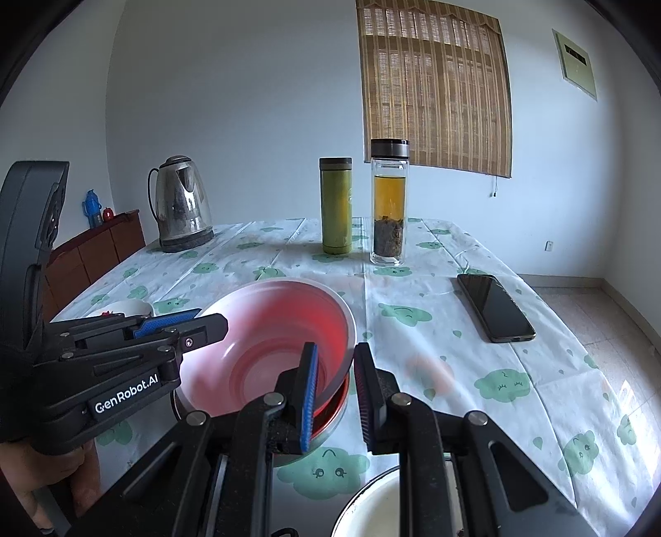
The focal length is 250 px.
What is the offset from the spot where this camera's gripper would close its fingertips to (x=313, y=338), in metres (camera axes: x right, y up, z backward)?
(-0.015, -0.001, -0.044)

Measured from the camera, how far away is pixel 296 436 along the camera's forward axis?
2.57 inches

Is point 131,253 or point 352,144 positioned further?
point 131,253

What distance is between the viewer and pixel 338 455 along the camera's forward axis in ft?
0.517

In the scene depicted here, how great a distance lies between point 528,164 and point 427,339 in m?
2.122

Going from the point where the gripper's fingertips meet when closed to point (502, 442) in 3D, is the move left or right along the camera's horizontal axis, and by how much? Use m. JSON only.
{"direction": "right", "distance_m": 0.048}

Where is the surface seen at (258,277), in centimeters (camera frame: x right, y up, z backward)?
(-12.3, 1.2, -40.7)

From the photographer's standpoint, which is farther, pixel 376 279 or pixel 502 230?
pixel 502 230

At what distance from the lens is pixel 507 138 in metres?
1.359

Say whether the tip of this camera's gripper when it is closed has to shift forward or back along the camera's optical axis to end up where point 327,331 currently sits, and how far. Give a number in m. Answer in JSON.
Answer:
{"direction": "forward", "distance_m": 0.036}

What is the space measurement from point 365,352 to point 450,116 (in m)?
1.955

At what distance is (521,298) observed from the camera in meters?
0.324

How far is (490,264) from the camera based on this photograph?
0.433 m

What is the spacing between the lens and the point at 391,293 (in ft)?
1.169

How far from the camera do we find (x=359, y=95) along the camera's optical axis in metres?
1.369

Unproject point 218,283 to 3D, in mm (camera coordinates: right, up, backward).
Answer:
(-193, 1, -397)

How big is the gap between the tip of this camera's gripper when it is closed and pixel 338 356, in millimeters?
21

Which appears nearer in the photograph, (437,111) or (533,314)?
(533,314)

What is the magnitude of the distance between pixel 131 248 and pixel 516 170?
3441 millimetres

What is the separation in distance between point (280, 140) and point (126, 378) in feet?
6.033

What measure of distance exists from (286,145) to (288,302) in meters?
1.724

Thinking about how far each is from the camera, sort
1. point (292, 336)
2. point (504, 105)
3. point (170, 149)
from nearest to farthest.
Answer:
point (292, 336)
point (504, 105)
point (170, 149)

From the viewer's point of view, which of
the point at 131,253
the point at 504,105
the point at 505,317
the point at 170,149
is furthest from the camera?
the point at 131,253

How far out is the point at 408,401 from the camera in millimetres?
76

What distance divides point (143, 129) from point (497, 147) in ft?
9.784

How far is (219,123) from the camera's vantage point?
148.7 cm

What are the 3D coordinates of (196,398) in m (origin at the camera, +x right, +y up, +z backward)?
(-0.075, -0.062, -0.114)
